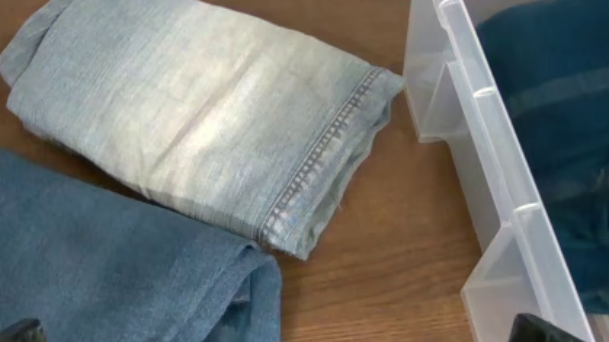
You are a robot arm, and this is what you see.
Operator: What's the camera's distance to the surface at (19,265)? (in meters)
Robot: 0.245 m.
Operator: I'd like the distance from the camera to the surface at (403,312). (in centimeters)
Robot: Around 28.8 cm.
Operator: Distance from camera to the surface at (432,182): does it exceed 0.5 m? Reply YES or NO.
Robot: NO
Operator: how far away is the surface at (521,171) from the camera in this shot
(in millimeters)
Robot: That's 176 mm.
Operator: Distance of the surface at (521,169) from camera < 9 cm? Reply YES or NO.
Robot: NO
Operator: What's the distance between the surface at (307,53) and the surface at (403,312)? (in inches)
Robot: 7.1 in
